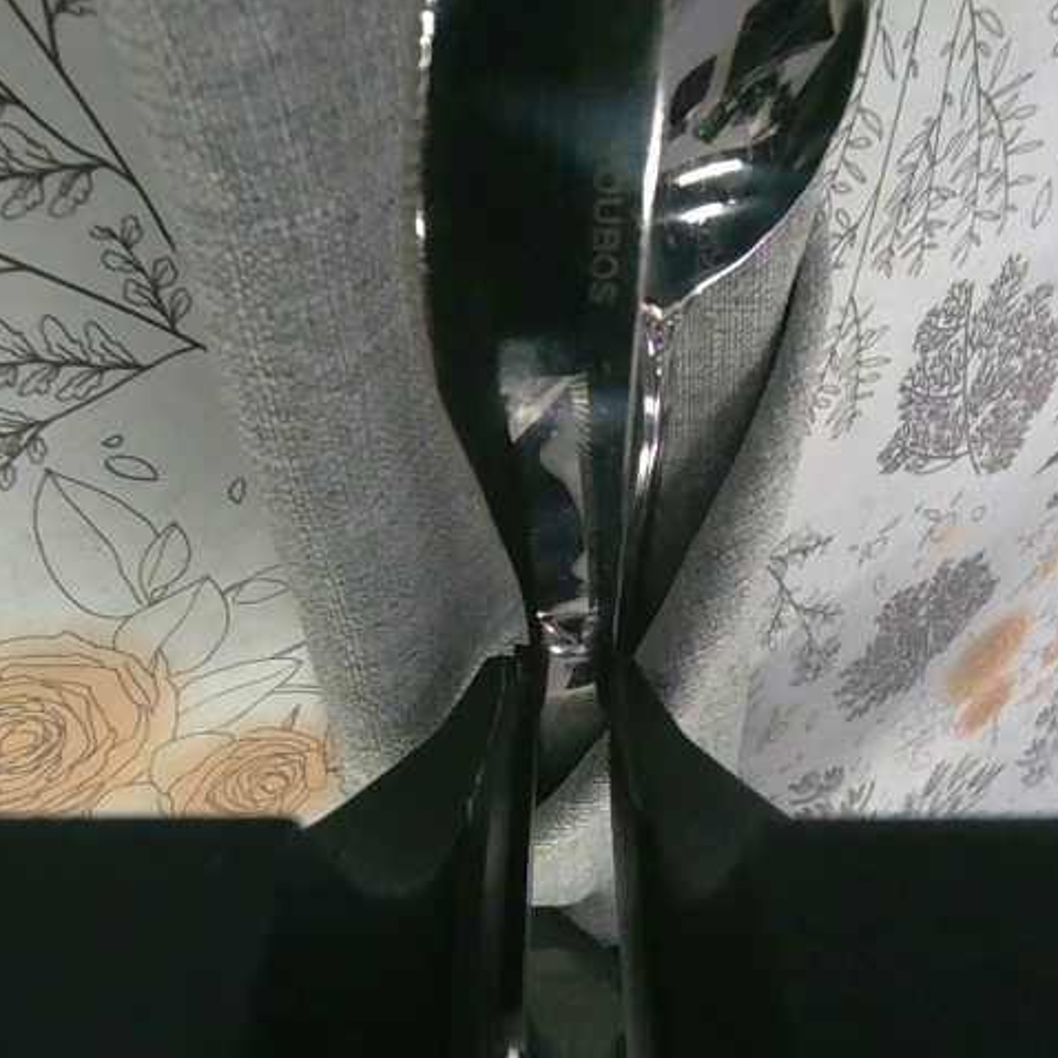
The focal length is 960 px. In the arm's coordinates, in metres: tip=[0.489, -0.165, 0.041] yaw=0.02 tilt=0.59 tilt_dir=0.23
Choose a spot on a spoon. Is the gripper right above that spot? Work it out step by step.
Spoon: pixel (760, 96)
Where the gripper would land: (566, 656)
Gap right in the picture ≈ 0.027 m
Gap up in the picture ≈ 0.079 m
Picture right, in the arm's axes = (cos(yaw), sin(yaw)) = (cos(0.02), sin(0.02)) = (1.000, 0.020)
Picture up, in the arm's axes = (-sin(yaw), cos(yaw)) = (-0.020, 1.000)
Move = gap right × picture right + gap up × picture up = 0.027 × (1.000, 0.020) + 0.079 × (-0.020, 1.000) = (0.025, 0.080) m
Goal = tip + move = (0.489, -0.165) + (0.025, 0.080) = (0.514, -0.085) m
Distance to move = √(0.025² + 0.080²) = 0.084 m
Lined up (within 0.02 m)? 0.084 ≥ 0.02, so no
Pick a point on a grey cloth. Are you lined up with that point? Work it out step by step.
Grey cloth: pixel (273, 83)
Where the gripper would land: (566, 656)
Gap right in the picture ≈ -0.026 m
Gap up in the picture ≈ 0.089 m
Picture right, in the arm's axes = (cos(yaw), sin(yaw)) = (cos(0.02), sin(0.02)) = (1.000, 0.020)
Picture up, in the arm's axes = (-sin(yaw), cos(yaw)) = (-0.020, 1.000)
Move = gap right × picture right + gap up × picture up = -0.026 × (1.000, 0.020) + 0.089 × (-0.020, 1.000) = (-0.028, 0.088) m
Goal = tip + move = (0.489, -0.165) + (-0.028, 0.088) = (0.461, -0.077) m
Distance to move = √((-0.028)² + 0.088²) = 0.092 m
Lined up (within 0.02 m)? 0.092 ≥ 0.02, so no
